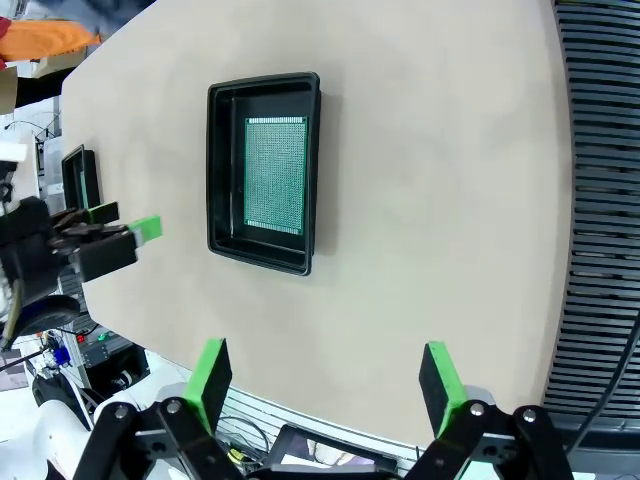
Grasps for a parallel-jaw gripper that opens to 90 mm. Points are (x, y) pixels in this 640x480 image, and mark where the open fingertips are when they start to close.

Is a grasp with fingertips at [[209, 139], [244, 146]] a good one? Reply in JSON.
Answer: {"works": true}

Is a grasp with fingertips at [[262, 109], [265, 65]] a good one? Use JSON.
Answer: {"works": true}

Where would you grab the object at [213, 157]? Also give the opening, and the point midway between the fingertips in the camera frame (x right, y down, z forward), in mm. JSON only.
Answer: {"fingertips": [[298, 173], [343, 175]], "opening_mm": 50, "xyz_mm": [1, -71, 333]}

